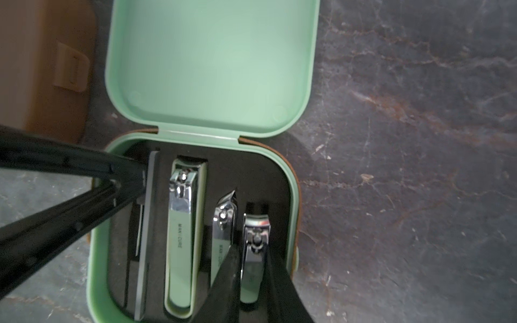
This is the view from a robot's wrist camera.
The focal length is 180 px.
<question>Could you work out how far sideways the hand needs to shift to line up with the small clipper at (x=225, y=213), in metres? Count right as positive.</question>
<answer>-0.016</answer>
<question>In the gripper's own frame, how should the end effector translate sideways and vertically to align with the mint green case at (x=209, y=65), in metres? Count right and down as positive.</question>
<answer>-0.028, -0.085</answer>
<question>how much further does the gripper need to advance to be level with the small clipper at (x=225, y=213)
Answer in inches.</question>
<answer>0.4</answer>
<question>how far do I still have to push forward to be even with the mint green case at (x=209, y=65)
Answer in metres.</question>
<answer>0.058</answer>
